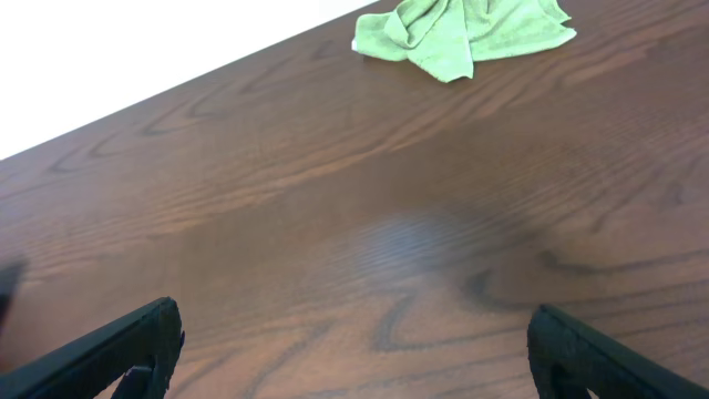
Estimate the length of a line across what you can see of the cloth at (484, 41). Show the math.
Physical size ≈ 28.9 cm
Edge pixels: (355, 41), (567, 41)
Size in pixels = 567 - 355 = 212 px
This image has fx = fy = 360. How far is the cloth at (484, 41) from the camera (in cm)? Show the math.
Distance = focal length · physical size / size in pixels = 360 · 28.9 / 212 = 49.1 cm
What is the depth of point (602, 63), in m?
0.428
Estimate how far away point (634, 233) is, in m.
0.317
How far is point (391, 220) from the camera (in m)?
0.395
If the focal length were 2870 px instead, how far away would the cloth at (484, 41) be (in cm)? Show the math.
Distance = focal length · physical size / size in pixels = 2870 · 28.9 / 212 = 391.2 cm
